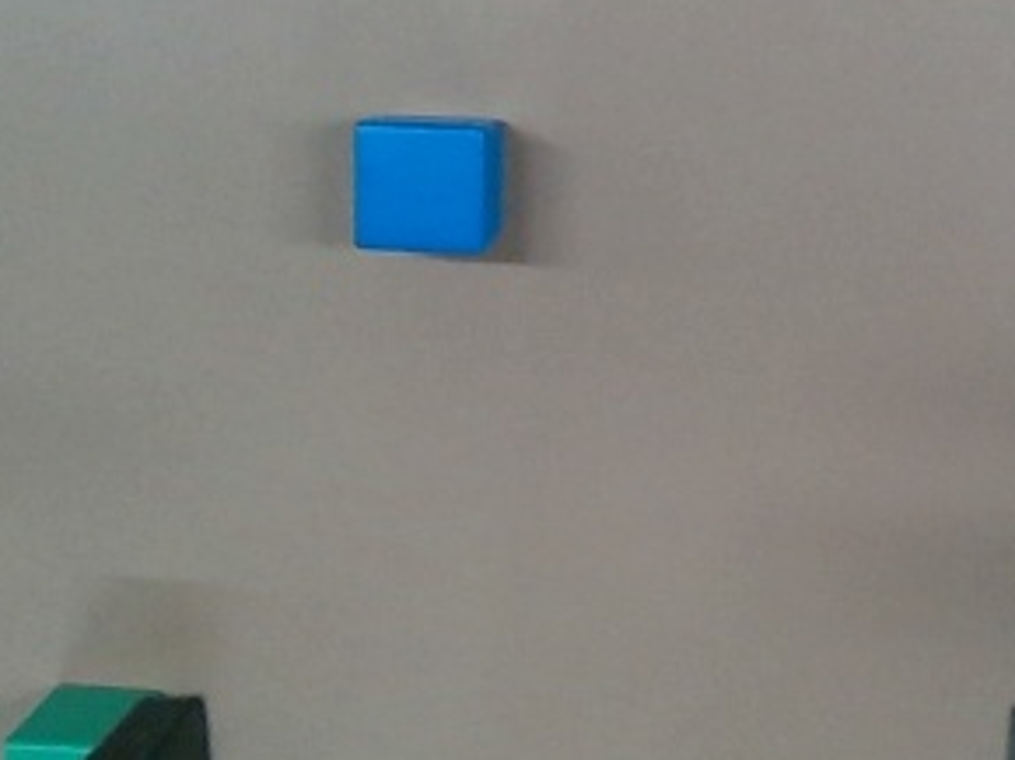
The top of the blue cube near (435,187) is six centimetres above the table.
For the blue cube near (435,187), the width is six centimetres.
